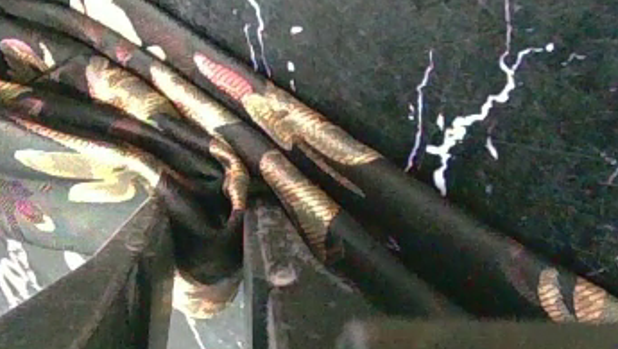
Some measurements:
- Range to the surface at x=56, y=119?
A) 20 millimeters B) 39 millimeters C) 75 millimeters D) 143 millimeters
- D
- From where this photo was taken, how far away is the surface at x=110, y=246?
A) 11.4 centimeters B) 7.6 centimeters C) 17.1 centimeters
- A
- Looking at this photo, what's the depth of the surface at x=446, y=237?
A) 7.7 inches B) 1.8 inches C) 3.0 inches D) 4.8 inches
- D
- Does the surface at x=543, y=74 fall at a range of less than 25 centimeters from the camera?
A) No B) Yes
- B
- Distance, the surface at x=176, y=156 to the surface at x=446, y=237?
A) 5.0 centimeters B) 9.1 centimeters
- A
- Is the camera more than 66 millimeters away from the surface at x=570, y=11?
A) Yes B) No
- A
